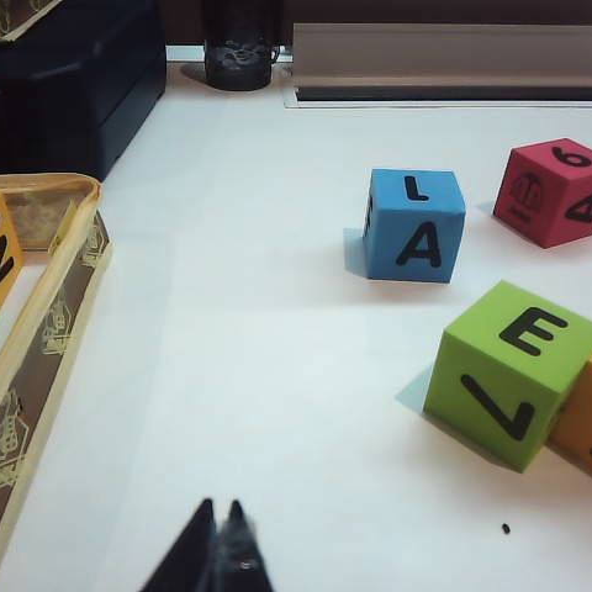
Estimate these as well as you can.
**Question:** To grab the red block, do I steer left or right?
[A] left [B] right
**Answer:** [B] right

**Question:** How far forward is the shallow box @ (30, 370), measured from the fingertips along where the gripper points?
[A] 13.2 cm [B] 7.3 cm
**Answer:** [A] 13.2 cm

**Question:** Camera view: the shallow box left or right of the gripper?
[A] left [B] right
**Answer:** [A] left

**Question:** Robot, how far forward along the gripper's pointing direction is the red block from your fingertips?
[A] 3.5 cm [B] 7.0 cm [C] 27.9 cm [D] 14.0 cm
**Answer:** [C] 27.9 cm

